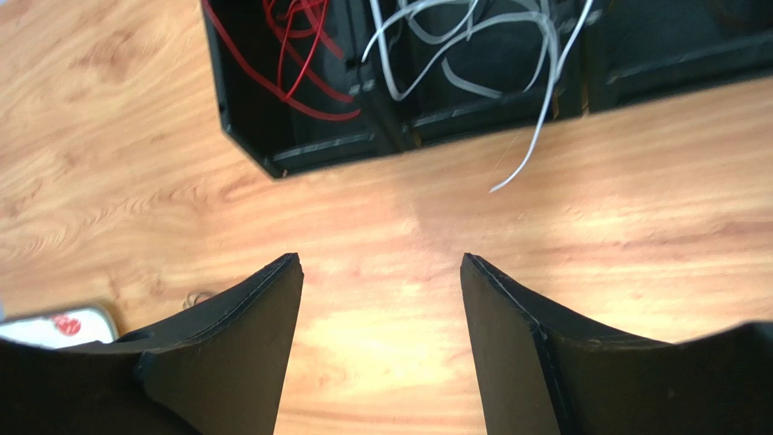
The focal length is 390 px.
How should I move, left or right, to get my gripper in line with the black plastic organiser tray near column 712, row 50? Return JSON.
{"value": "right"}

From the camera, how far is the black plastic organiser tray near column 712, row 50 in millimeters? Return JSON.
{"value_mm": 193}

